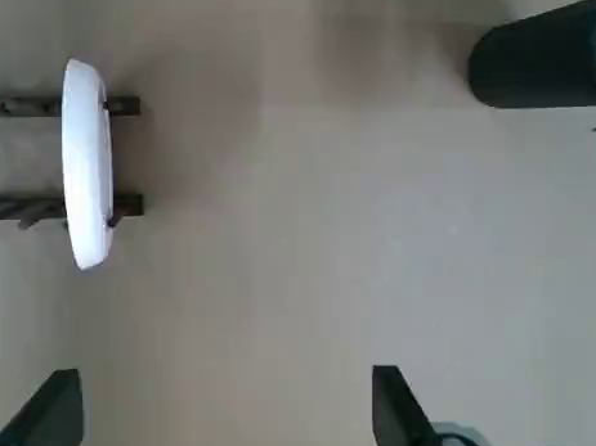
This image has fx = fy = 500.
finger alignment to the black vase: 26.6 centimetres to the right; 14.1 centimetres up
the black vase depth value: 42.7 centimetres
